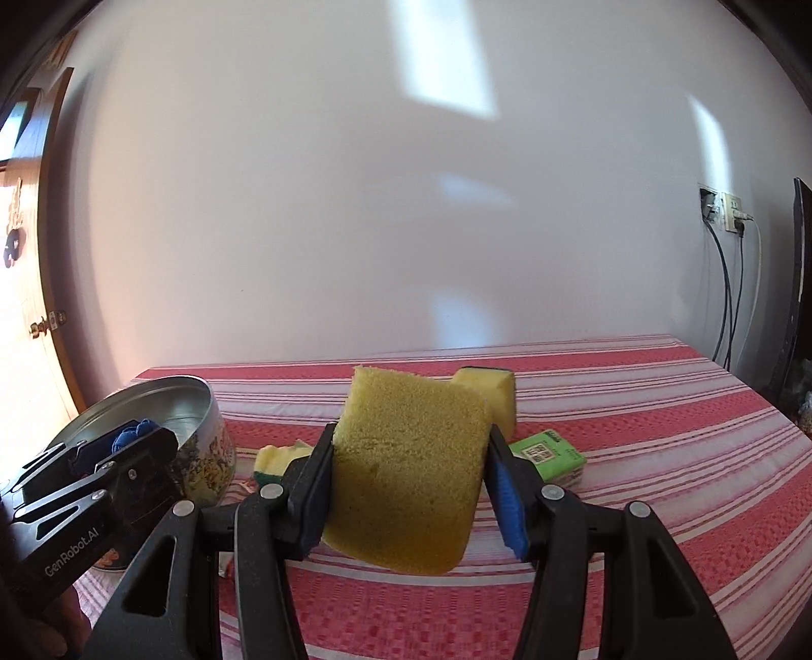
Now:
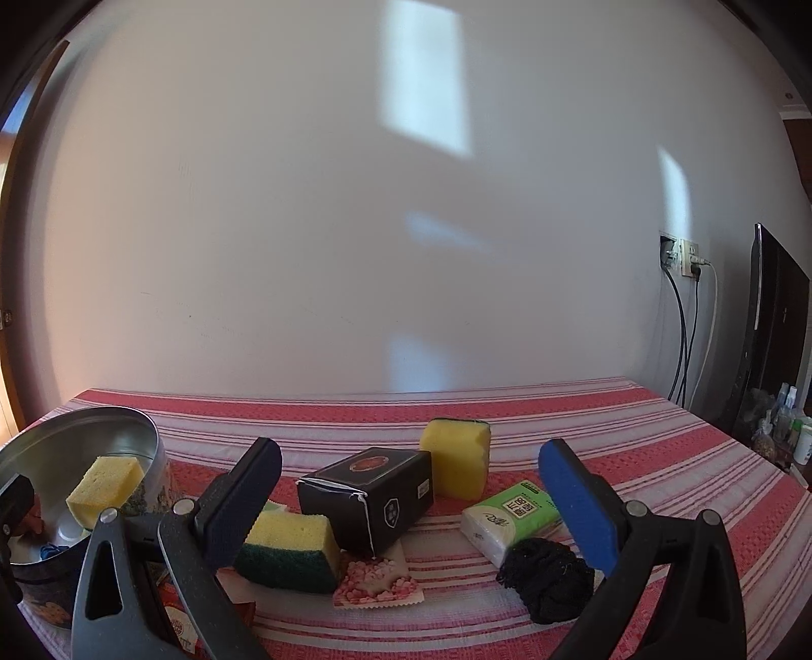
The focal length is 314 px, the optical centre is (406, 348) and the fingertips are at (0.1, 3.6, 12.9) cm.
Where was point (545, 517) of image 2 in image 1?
[561, 466]
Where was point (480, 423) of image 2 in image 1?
[505, 370]
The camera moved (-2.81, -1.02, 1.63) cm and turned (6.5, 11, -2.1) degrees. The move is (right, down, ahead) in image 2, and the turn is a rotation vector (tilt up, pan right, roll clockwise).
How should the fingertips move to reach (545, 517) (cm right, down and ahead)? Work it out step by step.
In image 1: (561, 466)
Lens distortion: large, but it mostly cancels out here
Corrected for the turn = (561, 466) rotated by (-6.5, -11, 2.1) degrees = (492, 503)
Parallax in x = 492 - 545 = -53 px
Pixels from centre = 492 - 406 = 86 px
Depth = (focal length * move right - pixels from centre * move ahead) / parallax = (314 * (-2.81) - 86 * 1.63) / (-53) = (-882.34 - 140.18) / (-53) = -1022.52 / (-53) = 19.3 cm
Right of the camera ≈ 10.4 cm
Down from the camera ≈ 12.7 cm
Offset = (right, down, depth) - fingertips = (10.4, 12.7, 19.3) - (0.1, 3.6, 12.9) = (10.3, 9.1, 6.4) cm
Is that point where the fingertips would close? no
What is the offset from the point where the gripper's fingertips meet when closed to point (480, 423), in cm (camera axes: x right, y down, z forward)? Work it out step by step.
In image 1: (505, 370)
Lens distortion: small
Corrected for the turn = (505, 370) rotated by (-6.5, -11, 2.1) degrees = (441, 407)
Parallax in x = 441 - 480 = -39 px
Pixels from centre = 441 - 406 = 35 px
Depth = (focal length * move right - pixels from centre * move ahead) / parallax = (314 * (-2.81) - 35 * 1.63) / (-39) = (-882.34 - 57.05) / (-39) = -939.39 / (-39) = 24.1 cm
Right of the camera ≈ 5.9 cm
Down from the camera ≈ 6.0 cm
Offset = (right, down, depth) - fingertips = (5.9, 6.0, 24.1) - (0.1, 3.6, 12.9) = (5.8, 2.4, 11.2) cm
Is that point where the fingertips would close? no
